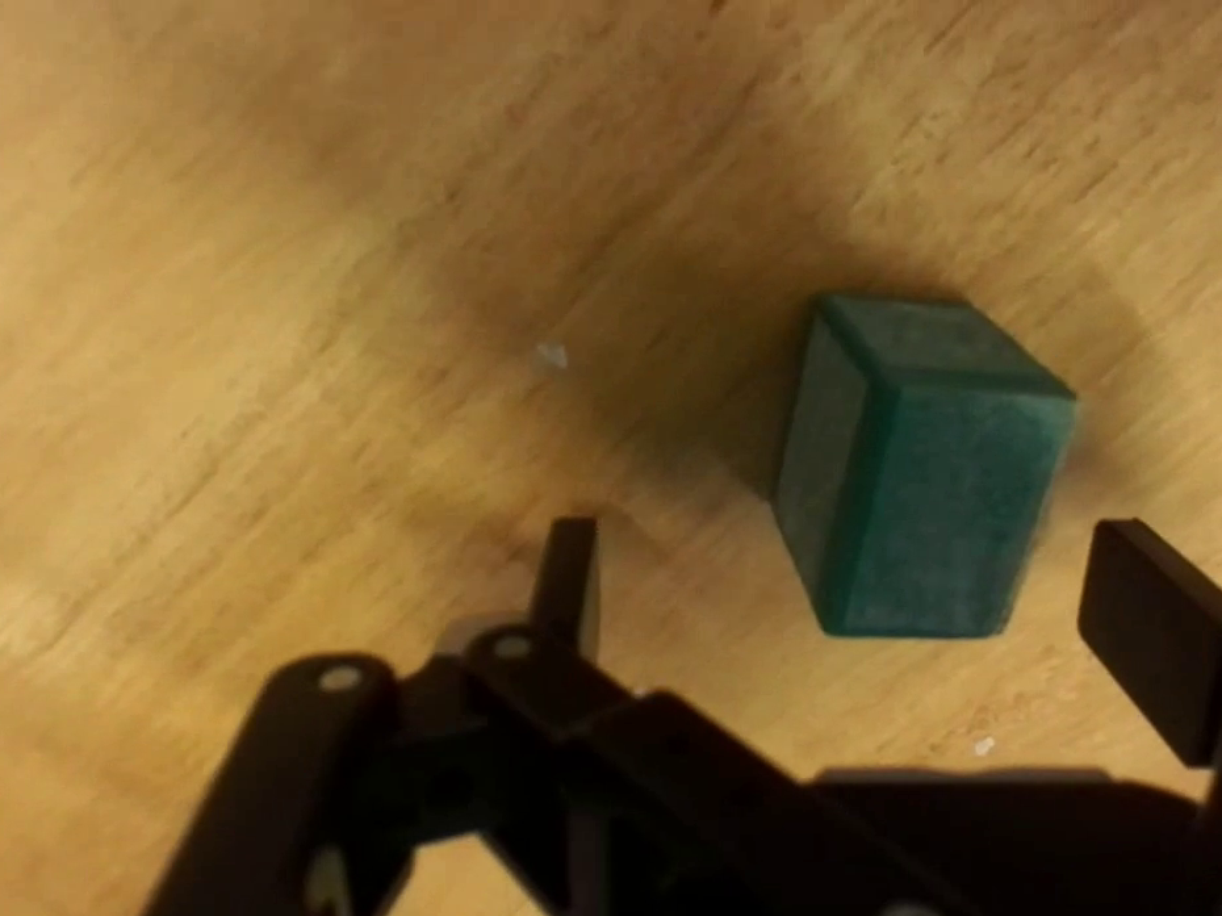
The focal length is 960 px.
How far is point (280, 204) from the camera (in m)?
0.133
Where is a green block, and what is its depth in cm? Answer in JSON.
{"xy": [951, 511], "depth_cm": 13.0}
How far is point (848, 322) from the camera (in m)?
0.140
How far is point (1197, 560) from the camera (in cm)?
19.0
